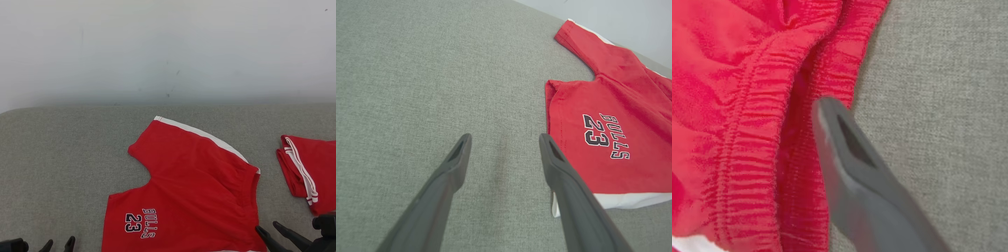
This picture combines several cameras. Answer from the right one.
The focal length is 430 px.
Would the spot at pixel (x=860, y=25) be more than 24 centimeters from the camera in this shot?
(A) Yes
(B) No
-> (B) No
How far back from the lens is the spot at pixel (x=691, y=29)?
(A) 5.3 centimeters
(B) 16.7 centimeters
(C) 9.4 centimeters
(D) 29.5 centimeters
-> (B) 16.7 centimeters
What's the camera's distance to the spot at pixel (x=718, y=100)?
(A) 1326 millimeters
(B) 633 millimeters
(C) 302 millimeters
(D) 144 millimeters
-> (D) 144 millimeters
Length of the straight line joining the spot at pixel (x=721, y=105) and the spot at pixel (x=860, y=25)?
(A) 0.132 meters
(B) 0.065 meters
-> (B) 0.065 meters
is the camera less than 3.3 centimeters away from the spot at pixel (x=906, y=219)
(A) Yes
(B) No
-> (B) No
